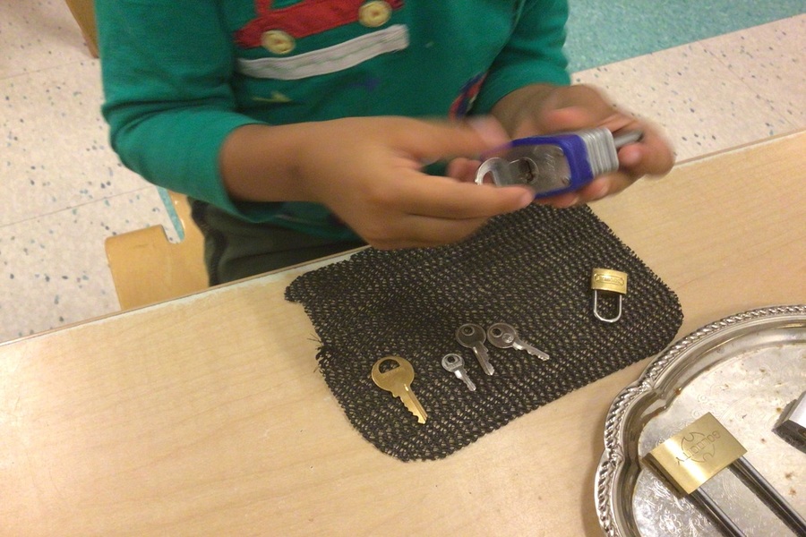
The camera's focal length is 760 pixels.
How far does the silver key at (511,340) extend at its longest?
4.6 centimeters.
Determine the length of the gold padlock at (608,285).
3.7 centimeters.
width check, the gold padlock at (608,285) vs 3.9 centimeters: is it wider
Nope.
